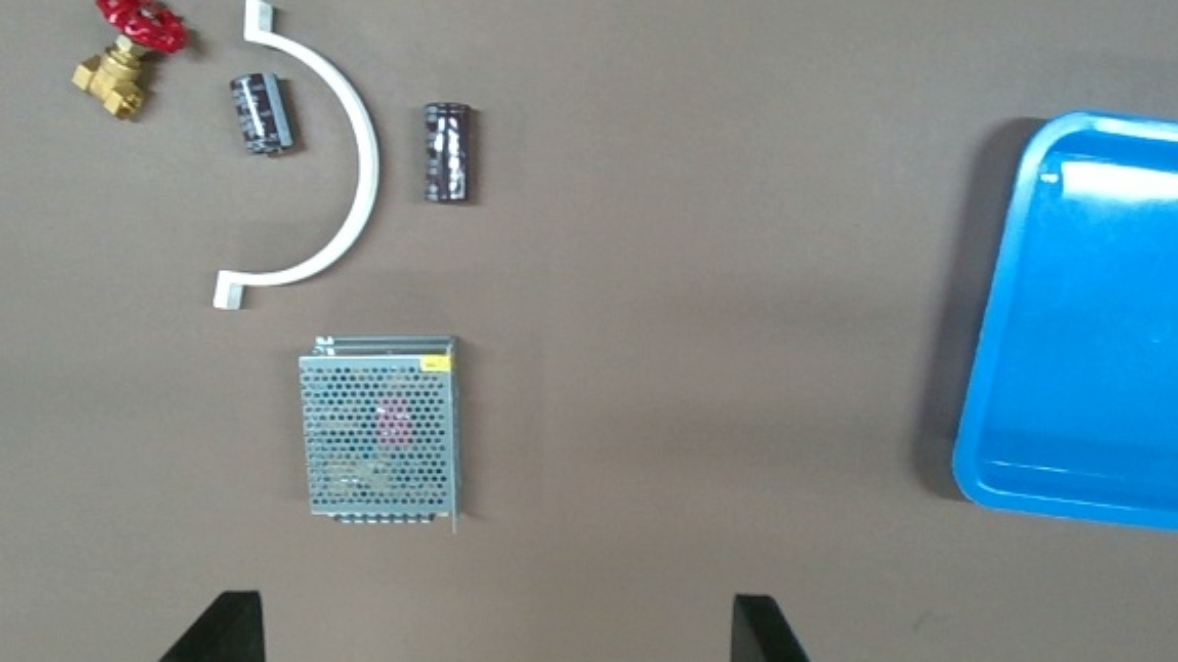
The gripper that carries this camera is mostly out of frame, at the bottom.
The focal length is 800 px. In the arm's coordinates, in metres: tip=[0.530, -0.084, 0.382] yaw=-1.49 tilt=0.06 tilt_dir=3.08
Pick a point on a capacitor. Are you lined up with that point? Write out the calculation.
Capacitor: pixel (261, 107)
Going straight down, the gripper lands at: (537, 345)
Offset right in the image: about -0.170 m
Offset up in the image: about 0.160 m
Image right, in the arm's axes = (cos(yaw), sin(yaw)) = (cos(-1.49), sin(-1.49)) = (0.081, -0.997)
Image up, in the arm's axes = (-sin(yaw), cos(yaw)) = (0.997, 0.081)
Move = offset right * image right + offset up * image up = -0.170 * (0.081, -0.997) + 0.160 * (0.997, 0.081) = (0.146, 0.182) m
Target = tip + move = (0.530, -0.084) + (0.146, 0.182) = (0.676, 0.098) m
Distance to move = sqrt(0.146^2 + 0.182^2) = 0.233 m
Lined up (within 0.02 m)? 0.233 >= 0.02, so no
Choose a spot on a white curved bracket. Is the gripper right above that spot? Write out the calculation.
White curved bracket: pixel (234, 281)
Going straight down, the gripper lands at: (537, 345)
Offset right in the image: about -0.198 m
Offset up in the image: about 0.050 m
Image right, in the arm's axes = (cos(yaw), sin(yaw)) = (cos(-1.49), sin(-1.49)) = (0.081, -0.997)
Image up, in the arm's axes = (-sin(yaw), cos(yaw)) = (0.997, 0.081)
Move = offset right * image right + offset up * image up = -0.198 * (0.081, -0.997) + 0.050 * (0.997, 0.081) = (0.034, 0.201) m
Target = tip + move = (0.530, -0.084) + (0.034, 0.201) = (0.564, 0.117) m
Distance to move = sqrt(0.034^2 + 0.201^2) = 0.204 m
Lined up (within 0.02 m)? 0.204 >= 0.02, so no
